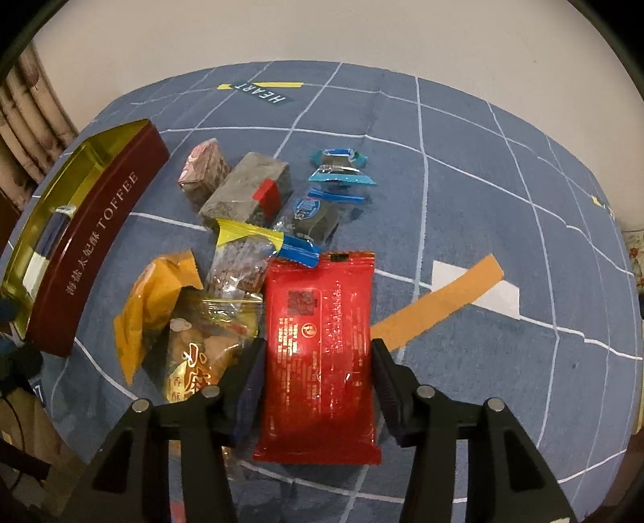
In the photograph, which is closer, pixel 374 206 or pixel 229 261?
pixel 229 261

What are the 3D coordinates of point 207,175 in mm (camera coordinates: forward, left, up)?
(147, 76, 70)

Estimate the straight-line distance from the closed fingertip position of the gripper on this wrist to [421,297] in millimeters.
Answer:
64

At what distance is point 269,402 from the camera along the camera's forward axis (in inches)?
3.95

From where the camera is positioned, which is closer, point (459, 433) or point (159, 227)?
point (459, 433)

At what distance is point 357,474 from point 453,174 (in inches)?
9.05

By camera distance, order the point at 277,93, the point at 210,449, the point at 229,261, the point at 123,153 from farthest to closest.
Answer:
the point at 277,93
the point at 123,153
the point at 229,261
the point at 210,449

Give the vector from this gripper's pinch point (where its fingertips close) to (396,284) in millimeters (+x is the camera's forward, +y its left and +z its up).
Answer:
(10, -45, 33)

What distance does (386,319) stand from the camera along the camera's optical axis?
131 millimetres

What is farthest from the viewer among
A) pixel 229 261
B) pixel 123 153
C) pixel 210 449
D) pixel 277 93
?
pixel 277 93

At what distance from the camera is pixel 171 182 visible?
18.5 centimetres

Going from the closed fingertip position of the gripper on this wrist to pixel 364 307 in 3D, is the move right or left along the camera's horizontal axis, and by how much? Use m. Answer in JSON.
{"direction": "right", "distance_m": 0.022}

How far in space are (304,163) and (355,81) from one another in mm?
202

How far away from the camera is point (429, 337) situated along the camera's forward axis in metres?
0.13

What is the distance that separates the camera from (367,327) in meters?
0.11

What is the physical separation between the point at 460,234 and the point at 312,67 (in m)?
0.35

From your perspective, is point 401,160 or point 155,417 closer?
point 155,417

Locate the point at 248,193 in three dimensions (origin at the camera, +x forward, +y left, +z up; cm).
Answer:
(13.8, 4.1, 5.0)

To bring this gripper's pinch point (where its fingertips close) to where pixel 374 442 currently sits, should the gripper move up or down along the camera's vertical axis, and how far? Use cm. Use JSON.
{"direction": "down", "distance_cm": 3.9}

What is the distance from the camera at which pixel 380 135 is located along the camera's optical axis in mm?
198

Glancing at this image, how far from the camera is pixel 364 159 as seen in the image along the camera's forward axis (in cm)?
17.5

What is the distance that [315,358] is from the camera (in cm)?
10.7

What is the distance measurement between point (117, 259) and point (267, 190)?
0.14 metres

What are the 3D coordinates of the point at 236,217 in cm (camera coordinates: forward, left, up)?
(13.1, 4.6, 3.4)

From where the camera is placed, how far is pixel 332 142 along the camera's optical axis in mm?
194

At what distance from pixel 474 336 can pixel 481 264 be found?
5.1 centimetres
